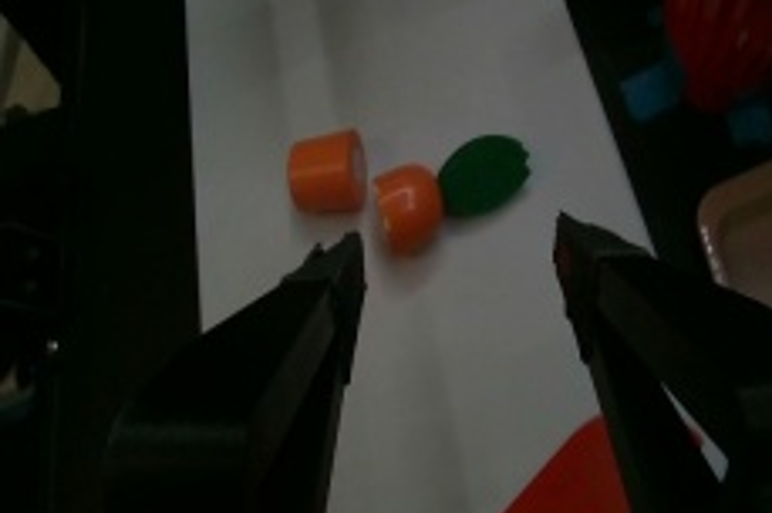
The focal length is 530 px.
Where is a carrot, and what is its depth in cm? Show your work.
Location: (399, 187)
Edges: (377, 218), (439, 202)
Size in the image = √((439 − 377)² + (218 − 202)²) = 64 px
True size ≈ 3.7 cm
Depth = focal length × true size / size in the image = 530 × 3.7 / 64 = 30.6 cm
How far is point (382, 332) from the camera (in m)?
0.312
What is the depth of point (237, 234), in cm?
35.0
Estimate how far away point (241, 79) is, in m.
0.396
